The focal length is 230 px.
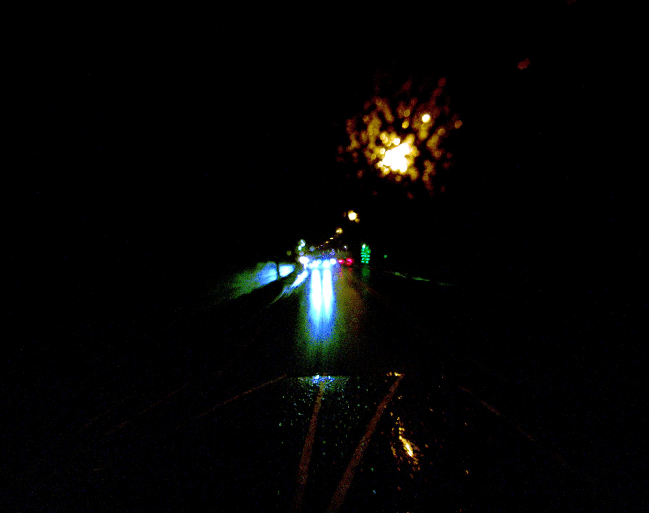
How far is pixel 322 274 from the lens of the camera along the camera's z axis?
98.0ft

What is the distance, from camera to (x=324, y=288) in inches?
479

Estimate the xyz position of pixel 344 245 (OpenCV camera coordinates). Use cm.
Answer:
(457, -324, 5624)

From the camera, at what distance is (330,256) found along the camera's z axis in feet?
189

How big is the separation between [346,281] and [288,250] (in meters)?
8.21

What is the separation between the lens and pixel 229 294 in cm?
744

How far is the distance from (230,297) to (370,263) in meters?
27.5

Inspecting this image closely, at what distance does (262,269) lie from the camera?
11549 mm

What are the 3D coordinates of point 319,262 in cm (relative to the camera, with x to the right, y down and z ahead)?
(-82, 48, 3001)

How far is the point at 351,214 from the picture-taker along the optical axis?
18306mm

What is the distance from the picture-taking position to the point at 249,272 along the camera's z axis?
31.5 ft

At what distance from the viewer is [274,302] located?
8265 millimetres

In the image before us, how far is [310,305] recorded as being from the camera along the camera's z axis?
7991 mm

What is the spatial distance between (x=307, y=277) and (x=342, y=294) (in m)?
9.43

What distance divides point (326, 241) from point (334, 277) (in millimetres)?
33564

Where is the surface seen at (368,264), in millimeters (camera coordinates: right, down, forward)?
(6209, 848, 32737)
